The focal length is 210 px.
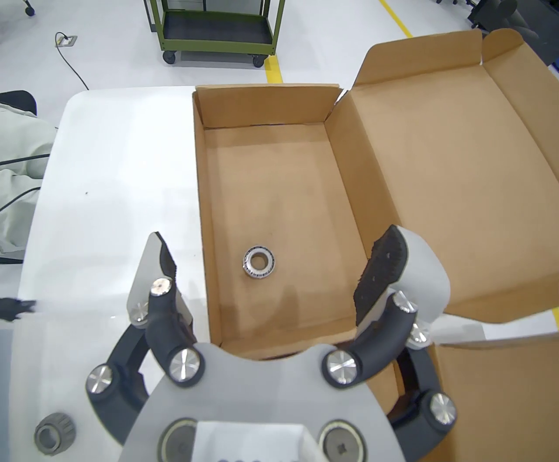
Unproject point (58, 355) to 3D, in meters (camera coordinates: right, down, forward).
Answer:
(-0.231, 0.141, 0.206)

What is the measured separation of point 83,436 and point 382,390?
12.62 inches

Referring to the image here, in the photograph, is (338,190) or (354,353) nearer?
(354,353)

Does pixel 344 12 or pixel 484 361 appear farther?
pixel 344 12

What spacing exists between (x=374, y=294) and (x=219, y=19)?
1675mm

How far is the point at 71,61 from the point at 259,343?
1823 mm

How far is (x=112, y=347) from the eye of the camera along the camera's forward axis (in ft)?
0.707

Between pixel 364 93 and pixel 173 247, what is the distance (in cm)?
33.4

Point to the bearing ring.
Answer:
[258, 262]

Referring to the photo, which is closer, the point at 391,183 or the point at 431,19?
the point at 391,183

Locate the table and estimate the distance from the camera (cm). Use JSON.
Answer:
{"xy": [121, 174], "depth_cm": 28.4}

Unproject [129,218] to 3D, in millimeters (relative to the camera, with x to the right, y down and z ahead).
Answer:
(-185, -7, 265)

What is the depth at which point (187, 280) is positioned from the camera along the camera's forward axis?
9.71 inches

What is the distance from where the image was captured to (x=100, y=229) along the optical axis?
0.841 ft

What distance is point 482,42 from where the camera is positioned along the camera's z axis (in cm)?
24.1

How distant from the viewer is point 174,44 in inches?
41.78

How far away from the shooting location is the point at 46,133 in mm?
425

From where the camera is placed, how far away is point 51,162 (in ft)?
0.915

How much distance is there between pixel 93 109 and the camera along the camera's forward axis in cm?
31.4
